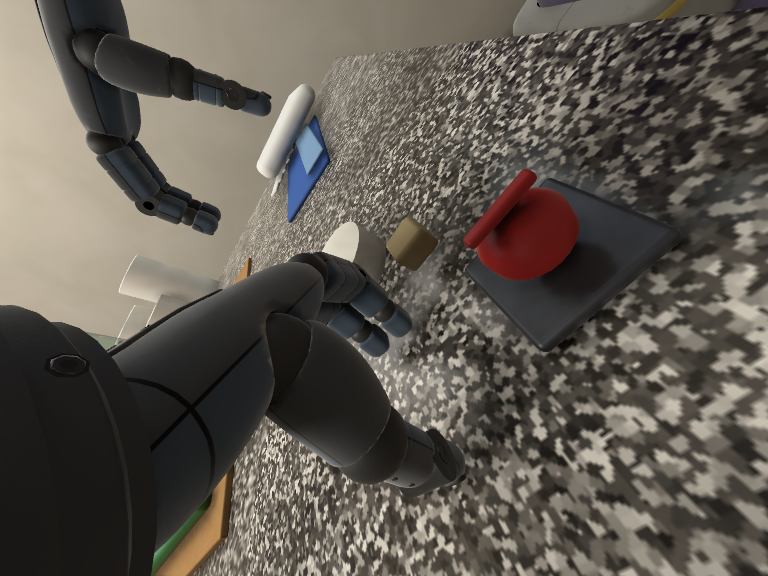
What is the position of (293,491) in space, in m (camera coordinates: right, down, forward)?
(-0.068, 0.154, 0.216)

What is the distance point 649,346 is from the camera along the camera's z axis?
9.3 centimetres

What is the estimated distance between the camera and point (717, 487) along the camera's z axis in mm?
74

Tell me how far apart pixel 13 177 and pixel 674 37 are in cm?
188.5

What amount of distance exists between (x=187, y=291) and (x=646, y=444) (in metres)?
1.03

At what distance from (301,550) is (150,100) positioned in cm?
153.9

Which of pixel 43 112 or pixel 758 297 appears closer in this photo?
pixel 758 297

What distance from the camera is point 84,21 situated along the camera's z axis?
0.16 meters

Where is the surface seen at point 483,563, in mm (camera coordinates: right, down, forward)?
(37, 103, 107)

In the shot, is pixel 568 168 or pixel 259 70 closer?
pixel 568 168

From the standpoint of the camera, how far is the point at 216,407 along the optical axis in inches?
1.93

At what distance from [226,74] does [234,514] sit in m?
1.44

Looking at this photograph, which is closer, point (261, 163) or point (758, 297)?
point (758, 297)

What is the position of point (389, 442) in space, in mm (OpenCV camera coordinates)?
(2, 43, 79)

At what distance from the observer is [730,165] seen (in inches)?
3.68

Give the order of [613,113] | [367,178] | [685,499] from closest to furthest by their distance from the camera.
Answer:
1. [685,499]
2. [613,113]
3. [367,178]

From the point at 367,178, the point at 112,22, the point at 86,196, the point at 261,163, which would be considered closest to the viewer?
the point at 112,22

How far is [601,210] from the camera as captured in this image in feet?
0.36

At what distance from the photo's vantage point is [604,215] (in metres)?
0.11

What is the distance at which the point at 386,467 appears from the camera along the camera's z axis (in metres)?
0.08

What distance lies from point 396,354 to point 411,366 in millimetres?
16

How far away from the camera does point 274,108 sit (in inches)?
48.75
